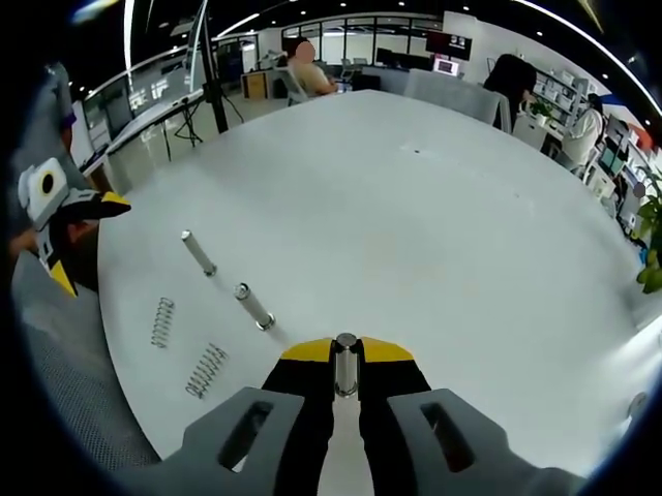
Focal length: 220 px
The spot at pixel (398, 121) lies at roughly 537 mm from the camera.
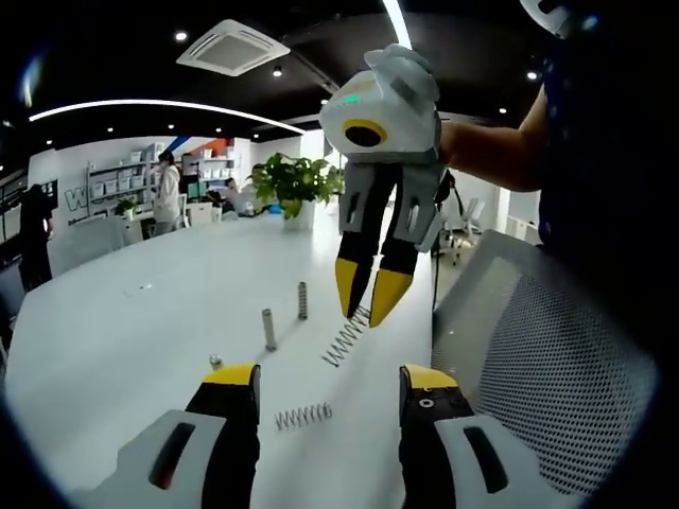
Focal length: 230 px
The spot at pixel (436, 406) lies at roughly 64 mm from the camera.
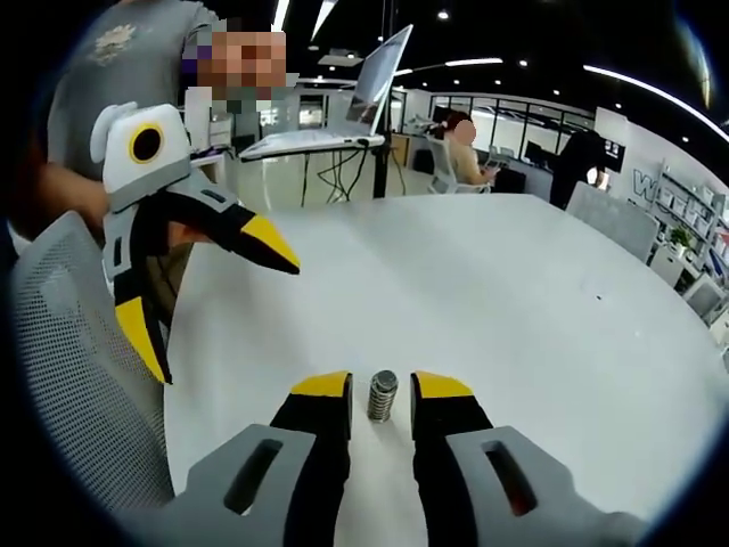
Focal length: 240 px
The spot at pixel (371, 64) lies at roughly 456 mm from the camera.
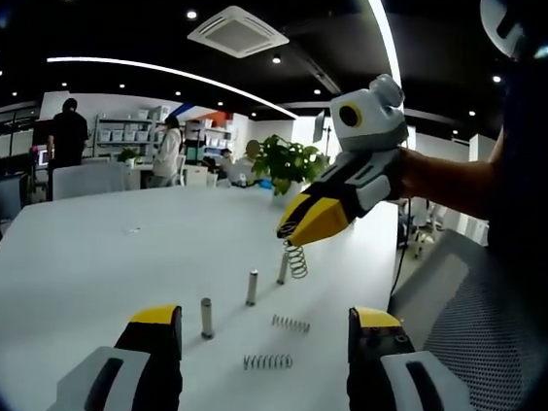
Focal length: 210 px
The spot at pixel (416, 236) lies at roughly 3183 mm from the camera.
